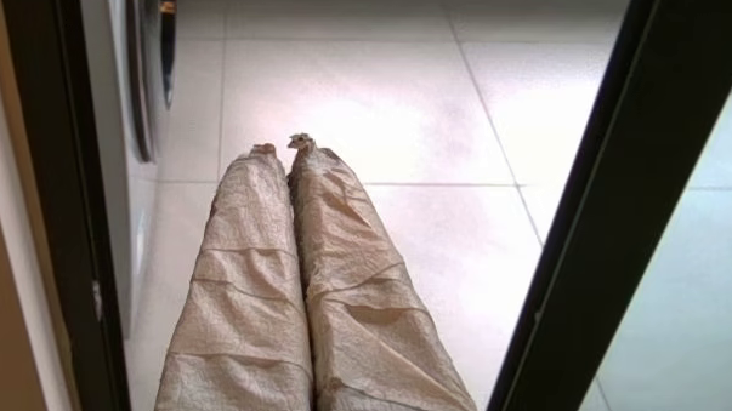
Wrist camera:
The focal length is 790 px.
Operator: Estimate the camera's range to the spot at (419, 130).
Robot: ~179.0 cm.
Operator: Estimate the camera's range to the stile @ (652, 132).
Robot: ~65.1 cm.
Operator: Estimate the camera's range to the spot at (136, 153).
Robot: ~107.1 cm.
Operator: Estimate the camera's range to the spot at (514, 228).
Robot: ~158.1 cm.
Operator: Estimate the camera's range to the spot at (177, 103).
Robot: ~178.2 cm.
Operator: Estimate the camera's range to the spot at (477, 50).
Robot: ~207.0 cm.
